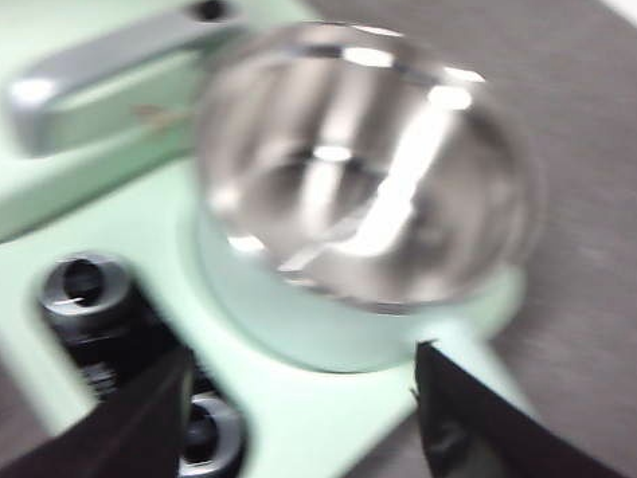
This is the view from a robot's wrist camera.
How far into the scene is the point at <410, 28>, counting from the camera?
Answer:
540 mm.
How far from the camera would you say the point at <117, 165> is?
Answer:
317 mm.
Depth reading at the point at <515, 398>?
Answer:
252 mm.
